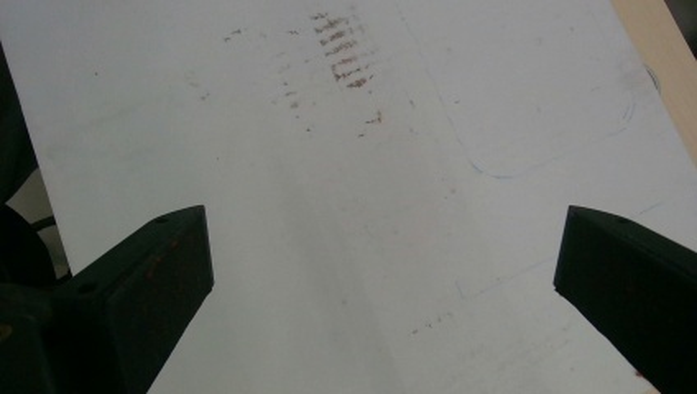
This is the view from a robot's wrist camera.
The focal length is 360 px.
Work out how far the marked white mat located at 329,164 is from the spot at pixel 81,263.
186 millimetres

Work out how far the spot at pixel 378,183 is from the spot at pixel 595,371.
227 millimetres

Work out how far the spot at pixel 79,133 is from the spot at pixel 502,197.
325 millimetres

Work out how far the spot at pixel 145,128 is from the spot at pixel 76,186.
61 millimetres

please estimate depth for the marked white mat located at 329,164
276 millimetres

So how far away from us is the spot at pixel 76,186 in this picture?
251 millimetres

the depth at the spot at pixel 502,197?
292 millimetres

